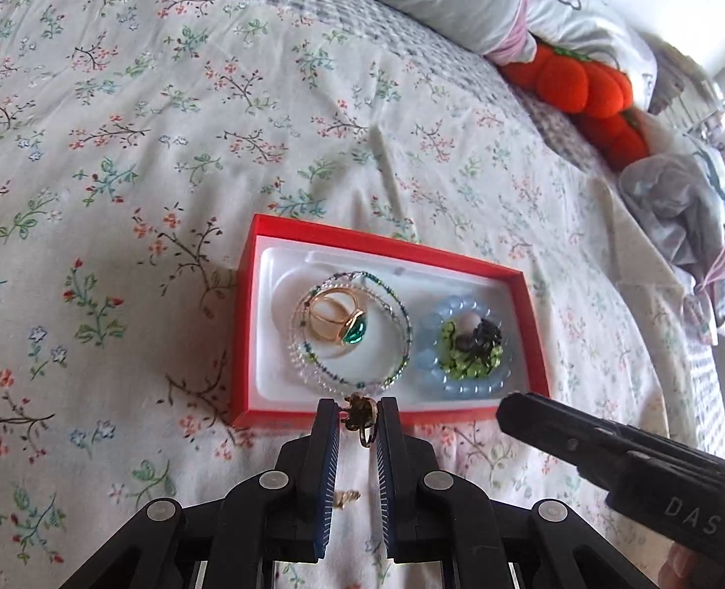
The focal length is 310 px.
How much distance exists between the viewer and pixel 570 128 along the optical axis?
25.44 inches

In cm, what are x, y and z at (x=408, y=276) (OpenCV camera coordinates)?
(2.7, -1.1, 20.9)

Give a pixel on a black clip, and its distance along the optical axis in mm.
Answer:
(477, 345), 189 mm

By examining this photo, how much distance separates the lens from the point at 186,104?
0.248 meters

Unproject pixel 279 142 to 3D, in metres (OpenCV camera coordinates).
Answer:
(-0.069, -0.127, 0.277)

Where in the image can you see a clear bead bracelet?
(351, 380)

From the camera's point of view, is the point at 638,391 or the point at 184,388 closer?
the point at 184,388

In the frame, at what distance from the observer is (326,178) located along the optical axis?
0.881ft

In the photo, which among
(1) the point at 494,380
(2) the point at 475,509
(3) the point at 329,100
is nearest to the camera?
(2) the point at 475,509

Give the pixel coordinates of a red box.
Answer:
(440, 416)

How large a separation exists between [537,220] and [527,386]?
0.303 metres

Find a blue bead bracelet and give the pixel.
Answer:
[428, 365]

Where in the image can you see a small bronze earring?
[361,414]

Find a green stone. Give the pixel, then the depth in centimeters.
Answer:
[338, 318], 18.2 centimeters

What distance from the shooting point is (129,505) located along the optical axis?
4.74 inches

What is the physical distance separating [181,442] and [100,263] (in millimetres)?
106

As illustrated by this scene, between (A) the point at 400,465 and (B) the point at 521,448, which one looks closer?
(A) the point at 400,465

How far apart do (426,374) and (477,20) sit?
2.106 feet

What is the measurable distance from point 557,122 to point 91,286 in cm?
82.8

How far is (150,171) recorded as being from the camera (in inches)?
7.76

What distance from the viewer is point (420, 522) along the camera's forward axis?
2.51 inches

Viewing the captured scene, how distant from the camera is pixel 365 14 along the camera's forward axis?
42.2cm

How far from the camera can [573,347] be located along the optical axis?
324 millimetres
